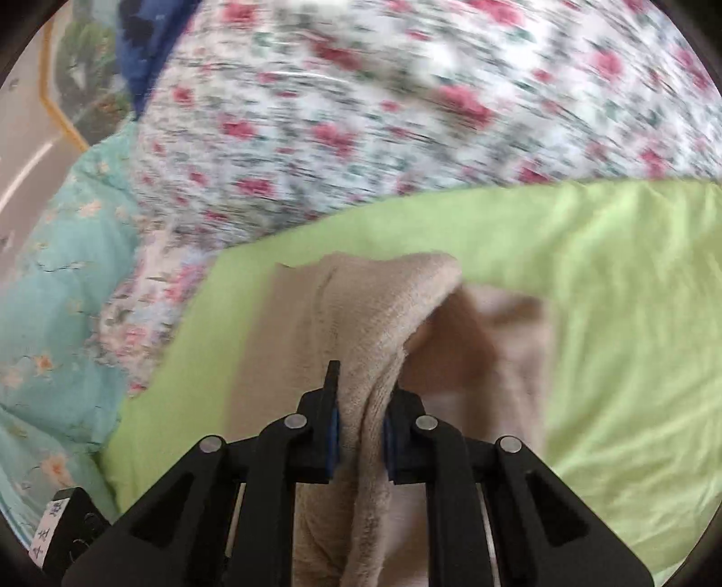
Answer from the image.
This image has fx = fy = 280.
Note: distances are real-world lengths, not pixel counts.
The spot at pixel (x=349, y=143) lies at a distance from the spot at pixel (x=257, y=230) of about 10 inches.
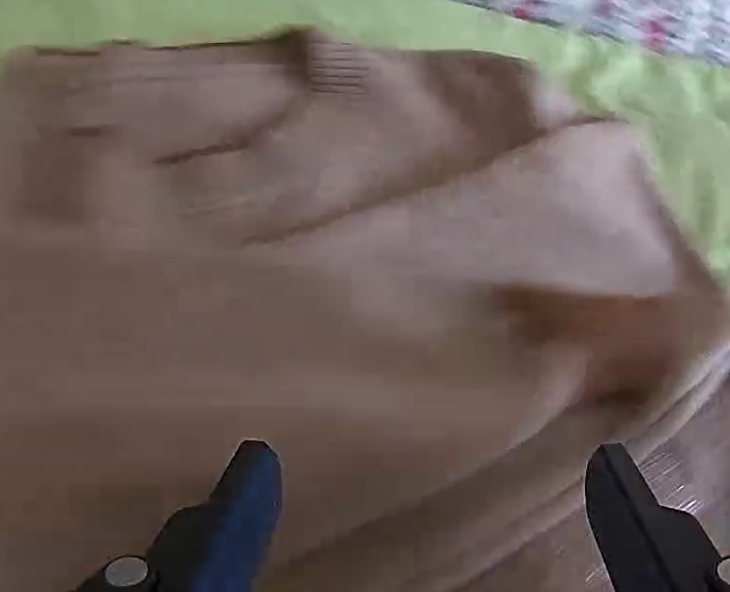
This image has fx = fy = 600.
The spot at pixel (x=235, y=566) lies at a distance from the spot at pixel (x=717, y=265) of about 12 inches.
